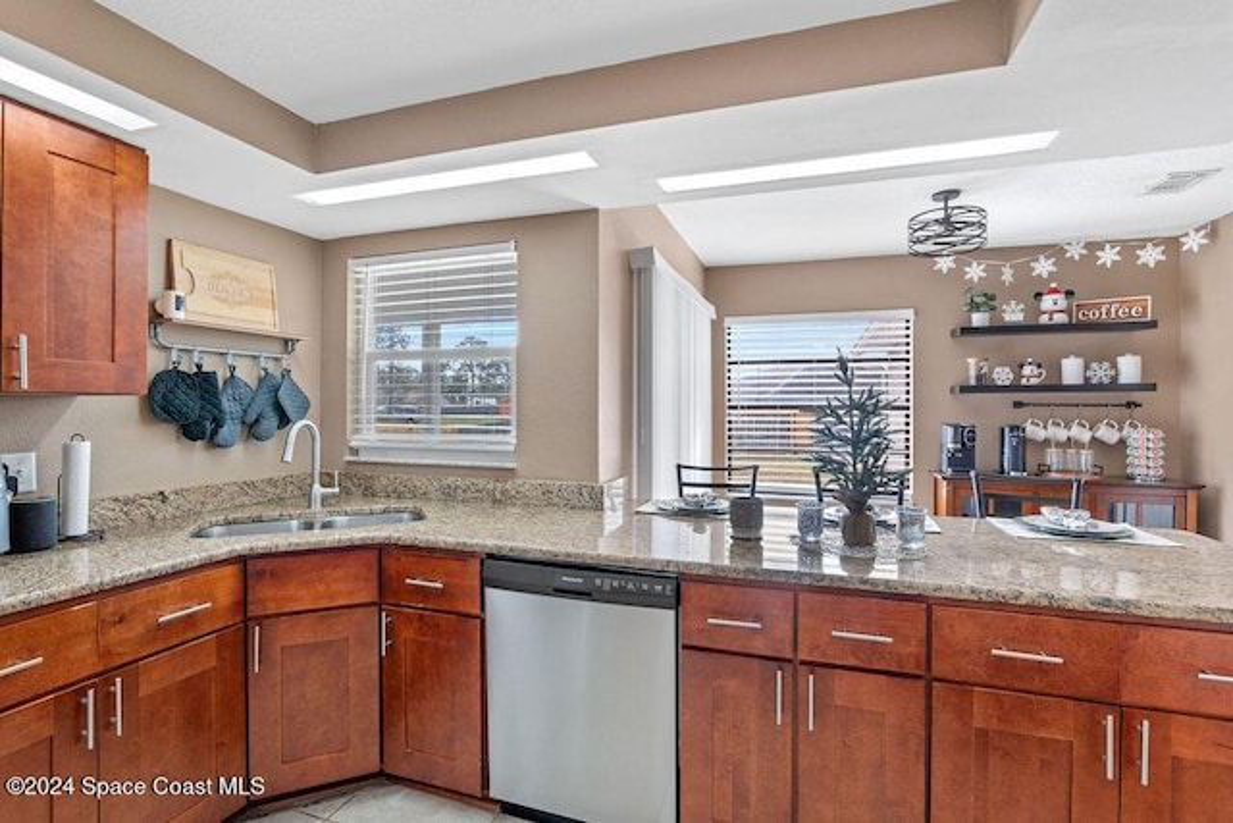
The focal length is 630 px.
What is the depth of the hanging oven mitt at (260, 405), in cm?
298.2
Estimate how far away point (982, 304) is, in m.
4.512
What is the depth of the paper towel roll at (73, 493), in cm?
211.5
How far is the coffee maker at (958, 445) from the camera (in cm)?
447.7
